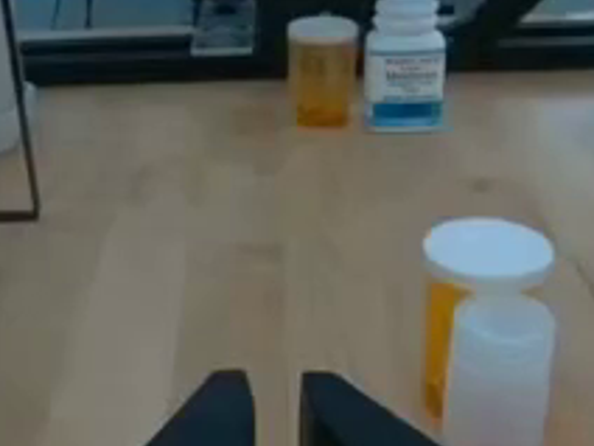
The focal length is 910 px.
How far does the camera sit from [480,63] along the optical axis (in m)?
0.736

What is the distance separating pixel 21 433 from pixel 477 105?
434mm

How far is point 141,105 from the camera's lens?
67.8cm

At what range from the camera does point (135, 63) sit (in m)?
0.723

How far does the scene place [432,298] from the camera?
0.332 metres

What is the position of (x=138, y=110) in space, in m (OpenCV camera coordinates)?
(-0.118, -0.082, 0.666)

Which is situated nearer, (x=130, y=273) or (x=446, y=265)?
(x=446, y=265)

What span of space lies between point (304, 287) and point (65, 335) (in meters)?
0.114

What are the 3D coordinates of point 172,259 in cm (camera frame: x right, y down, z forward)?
(-6.5, 1.9, 46.1)

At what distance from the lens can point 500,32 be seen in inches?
28.73

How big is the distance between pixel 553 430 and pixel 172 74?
1.552 ft

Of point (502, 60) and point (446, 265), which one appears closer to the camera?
point (446, 265)

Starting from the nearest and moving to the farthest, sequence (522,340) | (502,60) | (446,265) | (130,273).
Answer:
(522,340), (446,265), (130,273), (502,60)

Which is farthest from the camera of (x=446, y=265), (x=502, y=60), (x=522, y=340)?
(x=502, y=60)

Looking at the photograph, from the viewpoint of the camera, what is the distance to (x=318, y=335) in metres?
0.396

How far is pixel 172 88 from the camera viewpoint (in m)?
0.712

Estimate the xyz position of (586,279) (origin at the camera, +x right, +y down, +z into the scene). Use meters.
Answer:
(0.134, 0.027, 0.441)

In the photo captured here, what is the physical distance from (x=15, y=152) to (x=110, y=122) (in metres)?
0.081

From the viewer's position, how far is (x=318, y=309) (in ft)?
1.363

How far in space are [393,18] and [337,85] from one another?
58mm

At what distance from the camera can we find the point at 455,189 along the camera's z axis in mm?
534

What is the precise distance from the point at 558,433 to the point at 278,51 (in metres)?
0.451
